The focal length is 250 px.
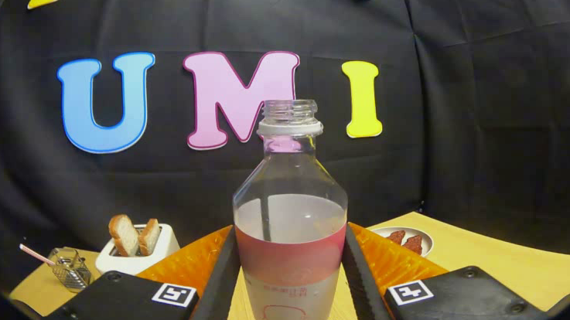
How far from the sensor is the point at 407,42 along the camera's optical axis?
93.6cm

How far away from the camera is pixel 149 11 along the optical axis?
1.775 feet

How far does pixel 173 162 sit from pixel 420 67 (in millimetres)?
1092

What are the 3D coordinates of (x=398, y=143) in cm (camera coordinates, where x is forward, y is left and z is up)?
(93.3, -44.9, 6.4)

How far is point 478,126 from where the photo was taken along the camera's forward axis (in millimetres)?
795

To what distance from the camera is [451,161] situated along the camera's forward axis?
929 mm

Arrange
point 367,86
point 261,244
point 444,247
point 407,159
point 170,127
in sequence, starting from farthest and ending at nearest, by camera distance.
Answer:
point 407,159, point 367,86, point 170,127, point 444,247, point 261,244

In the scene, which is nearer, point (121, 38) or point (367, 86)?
point (121, 38)

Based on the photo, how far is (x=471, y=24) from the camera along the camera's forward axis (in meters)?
0.686

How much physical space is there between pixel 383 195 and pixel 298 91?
55.7 cm

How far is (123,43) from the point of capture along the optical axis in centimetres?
53.0

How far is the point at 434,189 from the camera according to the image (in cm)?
101.2

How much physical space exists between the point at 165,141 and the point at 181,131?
5.5 centimetres

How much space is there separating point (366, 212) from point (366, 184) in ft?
0.413

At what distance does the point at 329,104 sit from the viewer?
31.21 inches

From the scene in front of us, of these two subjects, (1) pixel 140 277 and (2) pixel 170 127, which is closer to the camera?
(1) pixel 140 277

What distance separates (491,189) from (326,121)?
758mm

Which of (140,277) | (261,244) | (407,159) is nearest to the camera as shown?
(140,277)

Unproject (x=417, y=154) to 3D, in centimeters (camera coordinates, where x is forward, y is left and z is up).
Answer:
(98.7, -56.5, 0.8)

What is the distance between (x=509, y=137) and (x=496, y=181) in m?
0.204

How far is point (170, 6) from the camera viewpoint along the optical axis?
0.563 metres

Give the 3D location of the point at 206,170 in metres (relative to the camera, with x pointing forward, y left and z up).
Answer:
(0.663, 0.210, -0.037)

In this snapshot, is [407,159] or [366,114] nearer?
[366,114]
